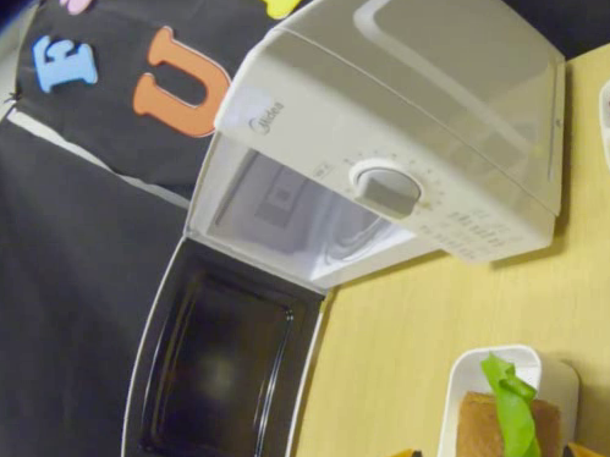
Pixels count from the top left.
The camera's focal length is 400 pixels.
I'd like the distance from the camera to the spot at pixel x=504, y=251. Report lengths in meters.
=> About 0.243 m
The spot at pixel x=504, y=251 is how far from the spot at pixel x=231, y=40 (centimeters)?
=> About 70.4 cm
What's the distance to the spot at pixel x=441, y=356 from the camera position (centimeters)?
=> About 28.8 cm
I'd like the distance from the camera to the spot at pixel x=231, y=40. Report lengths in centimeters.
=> About 69.4 cm
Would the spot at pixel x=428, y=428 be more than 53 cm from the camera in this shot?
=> No
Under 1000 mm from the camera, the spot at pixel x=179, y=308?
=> Yes
